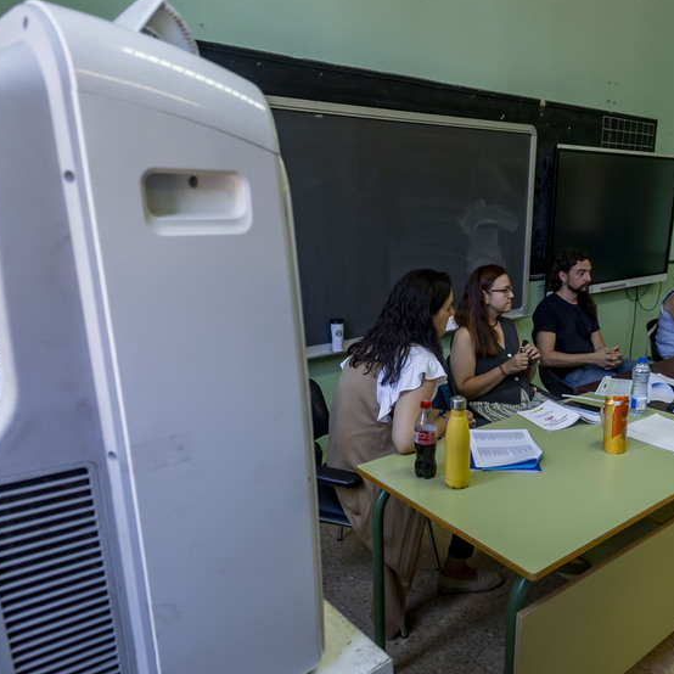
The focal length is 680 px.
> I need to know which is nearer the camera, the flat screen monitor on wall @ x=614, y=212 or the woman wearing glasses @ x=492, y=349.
the woman wearing glasses
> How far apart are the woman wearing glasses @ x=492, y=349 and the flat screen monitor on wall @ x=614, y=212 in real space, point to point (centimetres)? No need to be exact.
about 198 centimetres
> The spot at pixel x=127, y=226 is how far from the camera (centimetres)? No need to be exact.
about 98 centimetres
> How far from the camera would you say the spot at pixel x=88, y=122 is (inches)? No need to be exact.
about 37 inches
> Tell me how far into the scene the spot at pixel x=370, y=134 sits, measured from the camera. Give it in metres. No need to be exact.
about 3.14 metres
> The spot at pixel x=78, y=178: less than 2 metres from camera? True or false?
true
